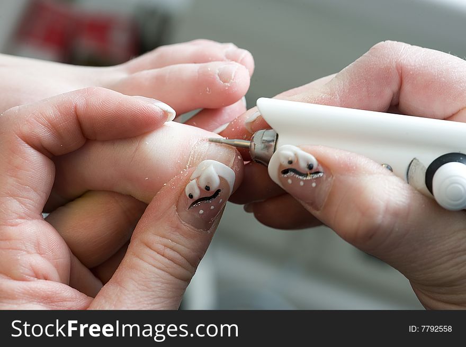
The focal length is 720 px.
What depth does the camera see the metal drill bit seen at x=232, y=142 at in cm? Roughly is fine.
~22cm.

